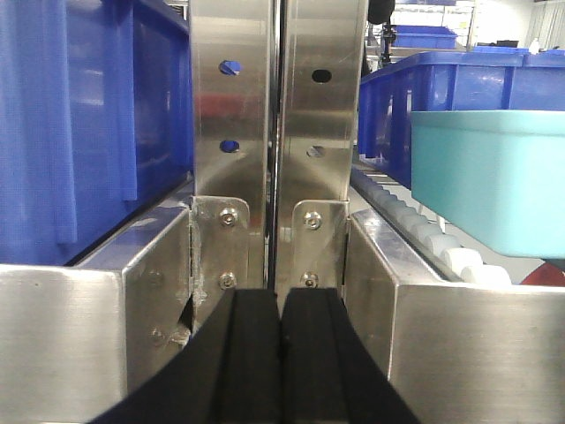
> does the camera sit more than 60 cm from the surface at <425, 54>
no
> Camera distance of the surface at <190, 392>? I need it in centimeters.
7.0 cm
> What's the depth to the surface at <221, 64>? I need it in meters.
0.265 m
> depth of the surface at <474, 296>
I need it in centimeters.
18.1 cm
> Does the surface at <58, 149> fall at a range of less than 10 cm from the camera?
no
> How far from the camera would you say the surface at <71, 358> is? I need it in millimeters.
176 mm
